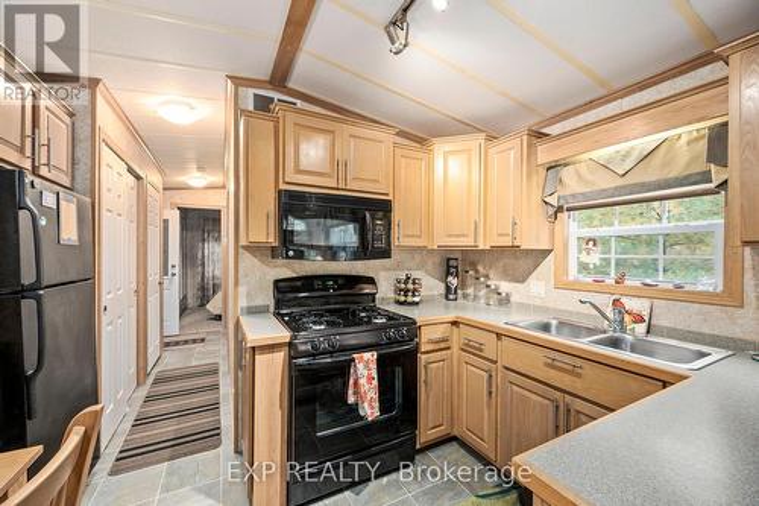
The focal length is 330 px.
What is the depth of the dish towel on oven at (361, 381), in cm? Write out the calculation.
Edges: (362, 352), (365, 419)
Real size ≈ 36.0 cm
Size in the image = √((365 − 362)² + (419 − 352)²) = 67 px
Distance from the camera = focal length × real size / size in the image = 330 × 36.0 / 67 = 177.3 cm
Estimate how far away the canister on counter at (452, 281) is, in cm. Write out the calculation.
Edges: (452, 257), (451, 301)
Real size ≈ 38.5 cm
Size in the image = √((452 − 451)² + (301 − 257)²) = 44 px
Distance from the camera = focal length × real size / size in the image = 330 × 38.5 / 44 = 288.8 cm
